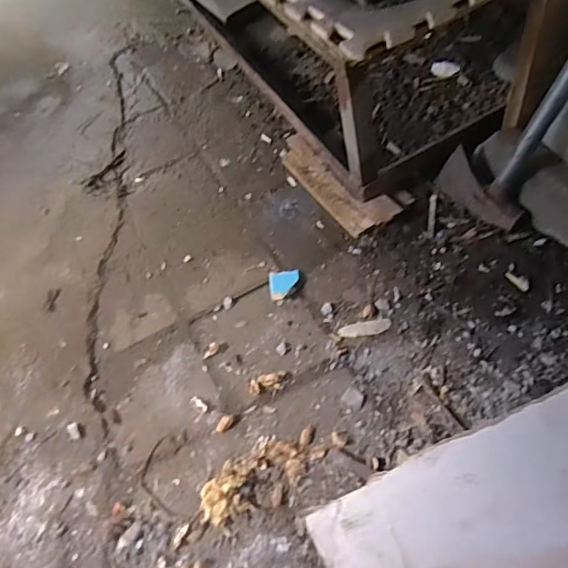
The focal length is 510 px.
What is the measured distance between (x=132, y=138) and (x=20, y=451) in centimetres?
73.0

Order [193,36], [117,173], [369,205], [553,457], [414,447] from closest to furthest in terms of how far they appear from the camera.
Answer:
[553,457]
[414,447]
[369,205]
[117,173]
[193,36]

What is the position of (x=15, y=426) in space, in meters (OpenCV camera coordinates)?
(-0.424, 0.226, 0.801)

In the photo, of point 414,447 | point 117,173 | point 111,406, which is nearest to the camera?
point 414,447

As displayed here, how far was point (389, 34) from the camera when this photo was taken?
66.1cm

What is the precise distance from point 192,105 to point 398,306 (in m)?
0.74

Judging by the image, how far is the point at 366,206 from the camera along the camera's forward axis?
38.16 inches

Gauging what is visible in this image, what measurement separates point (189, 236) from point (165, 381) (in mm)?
303

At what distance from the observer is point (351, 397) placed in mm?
786

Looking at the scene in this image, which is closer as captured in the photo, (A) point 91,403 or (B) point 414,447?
(B) point 414,447

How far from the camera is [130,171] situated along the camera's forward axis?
1125mm

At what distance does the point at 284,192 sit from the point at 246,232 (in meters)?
0.13

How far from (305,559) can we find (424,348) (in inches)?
14.17

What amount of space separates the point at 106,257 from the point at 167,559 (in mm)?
561

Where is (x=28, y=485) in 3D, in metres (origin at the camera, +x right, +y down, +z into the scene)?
(-0.380, 0.299, 0.751)

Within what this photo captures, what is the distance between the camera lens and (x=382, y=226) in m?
0.95

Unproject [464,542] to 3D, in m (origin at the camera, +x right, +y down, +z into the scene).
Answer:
(0.214, 0.306, 0.598)

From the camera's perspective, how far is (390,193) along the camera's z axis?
3.209ft

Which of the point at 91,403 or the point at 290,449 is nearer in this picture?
the point at 290,449

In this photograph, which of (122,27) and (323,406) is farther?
(122,27)

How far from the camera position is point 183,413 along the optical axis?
802 millimetres

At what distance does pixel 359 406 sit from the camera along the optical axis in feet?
2.54

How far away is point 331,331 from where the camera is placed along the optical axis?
0.85 metres
